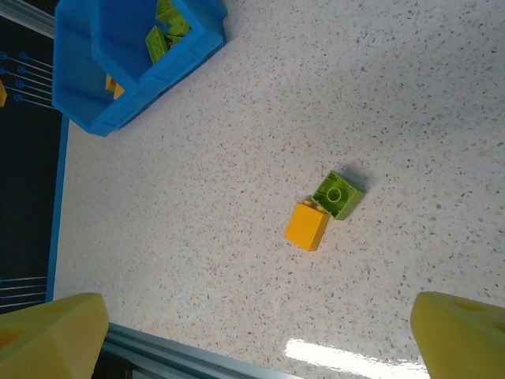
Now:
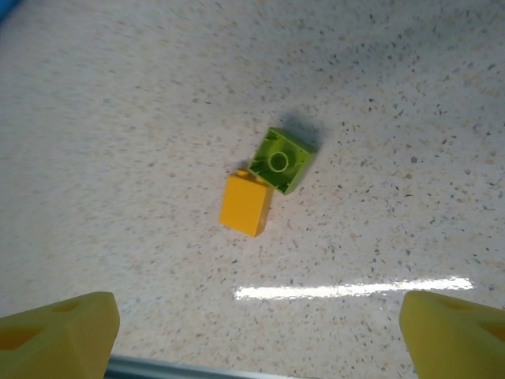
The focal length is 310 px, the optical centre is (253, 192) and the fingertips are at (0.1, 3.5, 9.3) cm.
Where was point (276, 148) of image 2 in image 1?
[334, 186]
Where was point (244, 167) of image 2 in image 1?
[309, 198]
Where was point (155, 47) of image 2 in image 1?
[262, 113]
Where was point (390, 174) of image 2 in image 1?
[419, 215]
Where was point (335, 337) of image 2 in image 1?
[362, 349]
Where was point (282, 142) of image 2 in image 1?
[339, 182]
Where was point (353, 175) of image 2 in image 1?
[391, 214]
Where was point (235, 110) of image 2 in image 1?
[310, 158]
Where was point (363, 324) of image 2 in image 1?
[387, 340]
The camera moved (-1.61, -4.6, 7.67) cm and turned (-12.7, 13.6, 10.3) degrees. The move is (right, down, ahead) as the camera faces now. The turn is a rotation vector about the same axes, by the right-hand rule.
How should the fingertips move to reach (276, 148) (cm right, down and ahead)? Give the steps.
Same point in image 1: (334, 186)
Lens distortion: small
With the camera's turn undone = (334, 186) rotated by (12.7, -13.6, -10.3) degrees = (252, 109)
Parallax in y = 109 - 148 = -39 px
Pixels from centre = 109 - 192 = -83 px
Depth = (focal length * move down - pixels from centre * move ahead) / parallax = (310 * (-4.6) - (-83) * 7.67) / (-39) = (-1426 - (-636.61)) / (-39) = -789.39 / (-39) = 20.2 cm
Right of the camera = (x - centre x) * depth / focal length = (276 - 253) * 20.2 / 310 = 1.5 cm
Down from the camera = (y - centre y) * depth / focal length = (148 - 192) * 20.2 / 310 = -2.9 cm
From the fingertips = (right, down, depth) - fingertips = (1.5, -2.9, 20.2) - (0.1, 3.5, 9.3) = (1.4, -6.4, 10.9) cm
Between the fingers? no
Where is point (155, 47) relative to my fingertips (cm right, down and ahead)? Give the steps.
Same point in image 1: (262, 113)
Lens distortion: small
With the camera's turn undone = (262, 113) rotated by (12.7, -13.6, -10.3) degrees = (162, 37)
Parallax in y = 37 - 47 = -10 px
Pixels from centre = 37 - 192 = -155 px
Depth = (focal length * move down - pixels from centre * move ahead) / parallax = (310 * (-4.6) - (-155) * 7.67) / (-10) = (-1426 - (-1188.85)) / (-10) = -237.15 / (-10) = 23.7 cm
Right of the camera = (x - centre x) * depth / focal length = (155 - 253) * 23.7 / 310 = -7.5 cm
Down from the camera = (y - centre y) * depth / focal length = (47 - 192) * 23.7 / 310 = -11.1 cm
From the fingertips = (right, down, depth) - fingertips = (-7.5, -11.1, 23.7) - (0.1, 3.5, 9.3) = (-7.6, -14.6, 14.4) cm
Between the fingers? no
